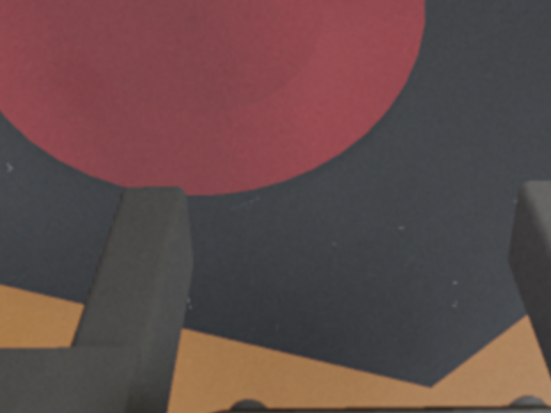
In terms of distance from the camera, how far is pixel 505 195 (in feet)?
1.647

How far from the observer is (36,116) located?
1.291ft

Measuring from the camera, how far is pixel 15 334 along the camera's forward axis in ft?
5.462

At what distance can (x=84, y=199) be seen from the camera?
0.469m

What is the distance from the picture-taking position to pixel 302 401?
2.000 metres

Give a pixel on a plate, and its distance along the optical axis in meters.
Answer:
[192, 2], 0.368 meters
